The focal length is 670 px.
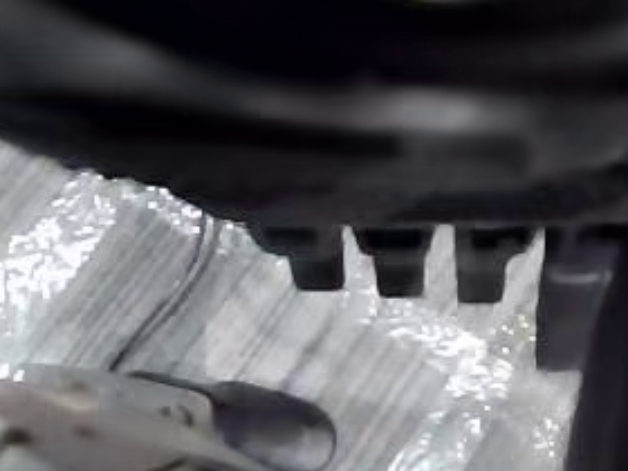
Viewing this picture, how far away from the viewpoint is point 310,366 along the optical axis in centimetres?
55.8

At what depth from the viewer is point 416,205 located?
0.213 ft

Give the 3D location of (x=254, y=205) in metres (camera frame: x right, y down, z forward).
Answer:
(-0.006, -0.003, 0.070)

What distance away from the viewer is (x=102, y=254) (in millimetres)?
589

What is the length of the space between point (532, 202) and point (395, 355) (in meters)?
0.504

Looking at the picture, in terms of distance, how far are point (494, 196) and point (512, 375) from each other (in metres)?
0.523

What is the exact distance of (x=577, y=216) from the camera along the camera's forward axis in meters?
0.062

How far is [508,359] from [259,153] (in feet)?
1.736

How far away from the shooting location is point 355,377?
21.72 inches

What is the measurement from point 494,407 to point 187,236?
0.294 metres

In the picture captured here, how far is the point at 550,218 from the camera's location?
0.064m

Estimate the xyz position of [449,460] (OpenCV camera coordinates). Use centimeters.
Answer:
(11.1, 18.7, 52.9)

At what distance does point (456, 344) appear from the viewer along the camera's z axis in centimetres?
55.1

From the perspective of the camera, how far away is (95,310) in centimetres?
57.9

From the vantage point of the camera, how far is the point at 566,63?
0.149 ft

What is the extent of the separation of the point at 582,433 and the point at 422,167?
30 mm

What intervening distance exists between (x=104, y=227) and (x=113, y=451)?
500mm

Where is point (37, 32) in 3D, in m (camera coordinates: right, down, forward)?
(-0.019, -0.014, 0.055)
